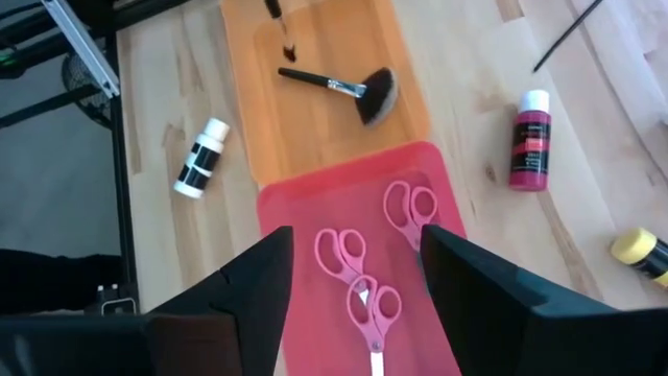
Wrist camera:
Prompt: How far from the camera would you say the yellow bottle near (639, 249) is, in cm? Answer in a sentence.
Response: The distance between the lens and the yellow bottle near (639, 249) is 29.0 cm.

Prompt: What's your best estimate of how long the pink bottle near (531, 141) is, in cm? Answer in a sentence.
Response: Measured along its longest side, the pink bottle near (531, 141) is about 10.2 cm.

Prompt: need distance the pink bottle near (531, 141) to the yellow bottle near (639, 249)
(Unit: cm) Answer in a sentence.
Response: The pink bottle near (531, 141) and the yellow bottle near (639, 249) are 12.6 cm apart.

